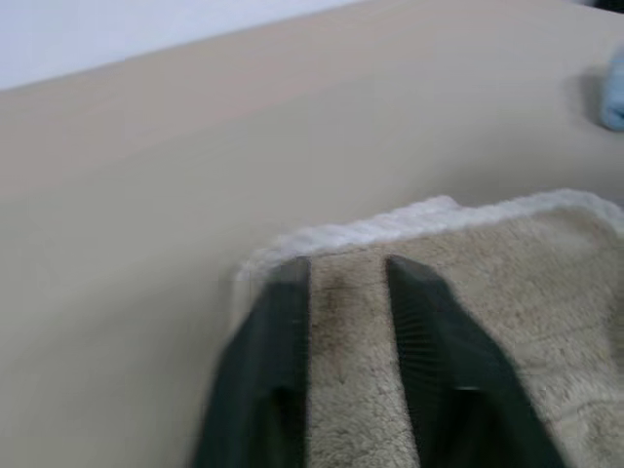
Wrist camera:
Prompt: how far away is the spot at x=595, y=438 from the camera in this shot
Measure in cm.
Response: 10.5cm

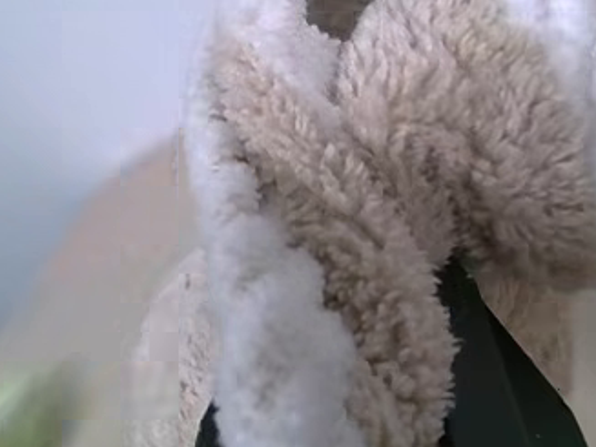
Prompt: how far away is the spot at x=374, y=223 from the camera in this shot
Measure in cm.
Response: 6.4cm

